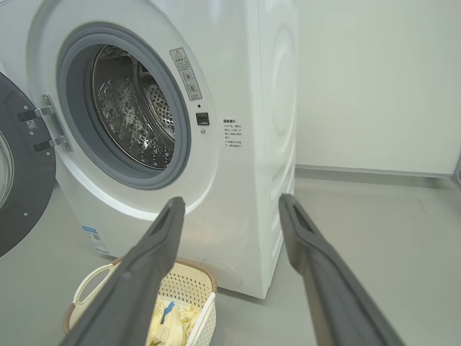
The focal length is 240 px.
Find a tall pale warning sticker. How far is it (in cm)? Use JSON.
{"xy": [185, 73], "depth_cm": 38.0}
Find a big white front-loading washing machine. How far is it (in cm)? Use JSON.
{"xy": [262, 144], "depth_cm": 41.5}
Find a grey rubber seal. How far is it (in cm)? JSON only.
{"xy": [73, 119], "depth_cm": 53.4}
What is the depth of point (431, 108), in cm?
81.1
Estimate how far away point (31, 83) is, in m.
0.508
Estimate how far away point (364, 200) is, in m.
0.927
